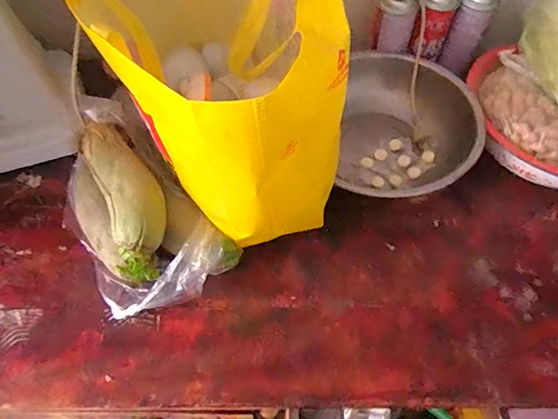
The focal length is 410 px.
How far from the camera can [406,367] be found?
20.09 inches

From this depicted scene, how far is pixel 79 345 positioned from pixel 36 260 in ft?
0.49

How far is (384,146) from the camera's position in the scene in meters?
0.69

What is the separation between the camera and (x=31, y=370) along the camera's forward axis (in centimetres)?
50.5

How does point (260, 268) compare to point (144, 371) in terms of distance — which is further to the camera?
point (260, 268)

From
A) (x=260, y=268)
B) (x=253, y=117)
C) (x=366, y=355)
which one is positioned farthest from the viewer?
(x=260, y=268)

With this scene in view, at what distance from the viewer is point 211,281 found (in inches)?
22.01

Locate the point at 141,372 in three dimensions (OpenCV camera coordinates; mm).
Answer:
(-166, 197, 499)

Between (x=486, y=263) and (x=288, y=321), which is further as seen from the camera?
(x=486, y=263)

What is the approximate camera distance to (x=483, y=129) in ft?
1.96

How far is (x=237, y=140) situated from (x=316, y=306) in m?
0.27

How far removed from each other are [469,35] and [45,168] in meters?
0.74

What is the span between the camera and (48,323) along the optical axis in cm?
54.3

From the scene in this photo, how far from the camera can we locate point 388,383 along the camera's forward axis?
1.635ft

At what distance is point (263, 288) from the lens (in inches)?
22.03

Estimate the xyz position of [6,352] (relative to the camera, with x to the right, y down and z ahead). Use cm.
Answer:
(-34.1, 17.9, 51.7)

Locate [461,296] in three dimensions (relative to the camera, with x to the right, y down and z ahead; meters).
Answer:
(0.249, 0.118, 0.563)

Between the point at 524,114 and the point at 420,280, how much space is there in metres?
0.28

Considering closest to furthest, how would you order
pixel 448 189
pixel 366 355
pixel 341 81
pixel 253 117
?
pixel 253 117, pixel 341 81, pixel 366 355, pixel 448 189

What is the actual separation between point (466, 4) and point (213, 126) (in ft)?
1.77

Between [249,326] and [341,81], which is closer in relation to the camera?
[341,81]

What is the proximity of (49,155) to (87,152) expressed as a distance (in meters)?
0.19

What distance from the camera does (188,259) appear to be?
0.51 metres
